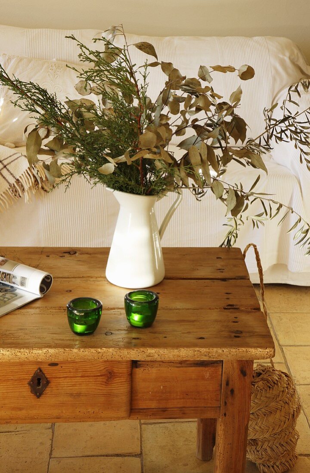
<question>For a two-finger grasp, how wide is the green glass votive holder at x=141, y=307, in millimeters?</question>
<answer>77 millimeters.</answer>
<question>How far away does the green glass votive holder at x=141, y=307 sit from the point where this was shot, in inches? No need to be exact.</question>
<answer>61 inches.</answer>
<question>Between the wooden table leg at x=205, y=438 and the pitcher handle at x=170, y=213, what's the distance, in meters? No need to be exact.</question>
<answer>0.60 meters.</answer>
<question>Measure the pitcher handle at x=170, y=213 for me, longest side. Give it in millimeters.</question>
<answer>127 millimeters.</answer>
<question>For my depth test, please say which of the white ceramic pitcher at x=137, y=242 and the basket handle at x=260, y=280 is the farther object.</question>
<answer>The basket handle.</answer>
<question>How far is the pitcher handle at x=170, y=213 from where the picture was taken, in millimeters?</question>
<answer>1812 millimeters.</answer>
